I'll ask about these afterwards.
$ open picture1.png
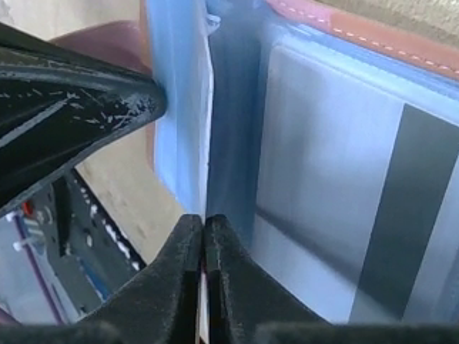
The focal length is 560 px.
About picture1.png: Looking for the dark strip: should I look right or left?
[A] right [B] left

A

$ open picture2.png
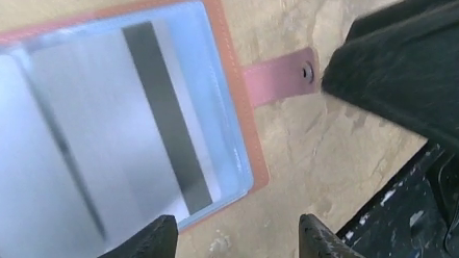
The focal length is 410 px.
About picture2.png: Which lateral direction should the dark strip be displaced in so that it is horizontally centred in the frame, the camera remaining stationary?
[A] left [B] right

B

